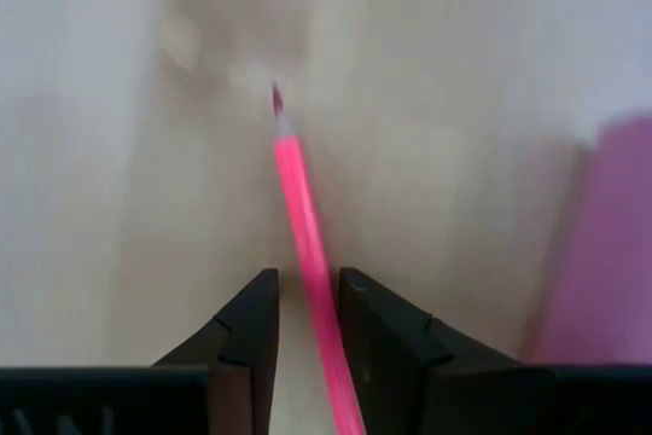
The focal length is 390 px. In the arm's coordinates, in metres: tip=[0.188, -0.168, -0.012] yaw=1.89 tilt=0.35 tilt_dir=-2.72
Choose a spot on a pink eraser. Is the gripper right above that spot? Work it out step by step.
Pink eraser: pixel (604, 242)
Spot straight below the gripper: (305, 290)
Error right in the picture ≈ 0.078 m
Error up in the picture ≈ 0.013 m
Picture right, in the arm's axes = (cos(yaw), sin(yaw)) = (cos(1.89), sin(1.89)) = (-0.314, 0.949)
Picture up, in the arm's axes = (-sin(yaw), cos(yaw)) = (-0.949, -0.314)
Move = error right × picture right + error up × picture up = 0.078 × (-0.314, 0.949) + 0.013 × (-0.949, -0.314) = (-0.037, 0.070) m
Target = tip + move = (0.188, -0.168) + (-0.037, 0.070) = (0.151, -0.098) m
Distance to move = √((-0.037)² + 0.070²) = 0.079 m
Lined up (within 0.02 m)? 0.079 ≥ 0.02, so no
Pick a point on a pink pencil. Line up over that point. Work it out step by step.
Pink pencil: pixel (303, 236)
Spot straight below the gripper: (305, 290)
Error right in the picture ≈ -0.001 m
Error up in the picture ≈ 0.016 m
Picture right, in the arm's axes = (cos(yaw), sin(yaw)) = (cos(1.89), sin(1.89)) = (-0.314, 0.949)
Picture up, in the arm's axes = (-sin(yaw), cos(yaw)) = (-0.949, -0.314)
Move = error right × picture right + error up × picture up = -0.001 × (-0.314, 0.949) + 0.016 × (-0.949, -0.314) = (-0.015, -0.006) m
Target = tip + move = (0.188, -0.168) + (-0.015, -0.006) = (0.173, -0.174) m
Distance to move = √((-0.015)² + (-0.006)²) = 0.016 m
Already lined up (within 0.02 m)? 0.016 < 0.02, so yes
